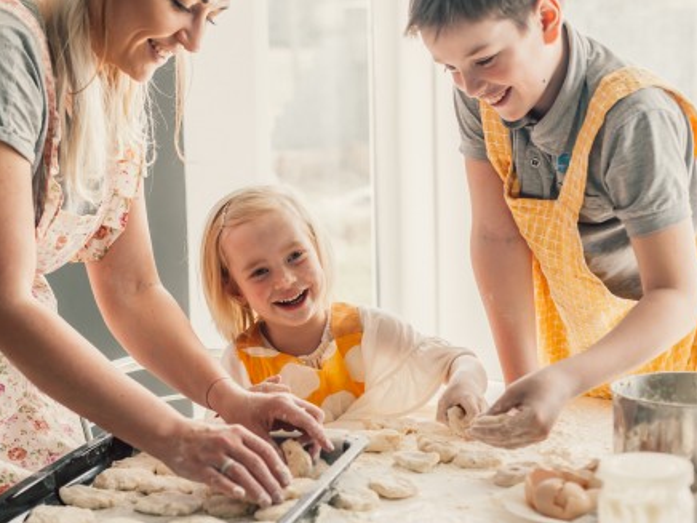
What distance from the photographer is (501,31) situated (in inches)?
60.8

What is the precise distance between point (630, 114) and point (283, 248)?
1.89ft

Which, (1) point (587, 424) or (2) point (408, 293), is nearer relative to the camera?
(1) point (587, 424)

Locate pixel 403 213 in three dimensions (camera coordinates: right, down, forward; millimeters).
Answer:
(143, -125, 3147)

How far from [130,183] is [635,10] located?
1657 millimetres

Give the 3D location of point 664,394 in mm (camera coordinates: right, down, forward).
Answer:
(343, 144, 1324)

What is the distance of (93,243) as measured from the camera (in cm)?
165

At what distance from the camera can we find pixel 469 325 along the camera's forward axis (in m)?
3.07

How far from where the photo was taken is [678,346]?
176 centimetres

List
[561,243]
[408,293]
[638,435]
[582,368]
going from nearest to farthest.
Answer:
[638,435] → [582,368] → [561,243] → [408,293]

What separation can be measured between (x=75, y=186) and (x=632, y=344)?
27.7 inches

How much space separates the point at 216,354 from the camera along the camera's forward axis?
2.16 m

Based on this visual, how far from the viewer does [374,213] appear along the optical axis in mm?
3187

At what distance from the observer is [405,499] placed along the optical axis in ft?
4.21

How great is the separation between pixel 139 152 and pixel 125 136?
4cm

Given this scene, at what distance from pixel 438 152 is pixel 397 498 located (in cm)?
186

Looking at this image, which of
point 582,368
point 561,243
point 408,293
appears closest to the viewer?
point 582,368

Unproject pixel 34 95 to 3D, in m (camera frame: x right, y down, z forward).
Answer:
(-0.35, -0.18, 1.31)

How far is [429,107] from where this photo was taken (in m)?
3.09

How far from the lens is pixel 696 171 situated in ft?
5.52

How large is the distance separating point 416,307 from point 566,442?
168 centimetres

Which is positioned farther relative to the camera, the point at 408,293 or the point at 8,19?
the point at 408,293
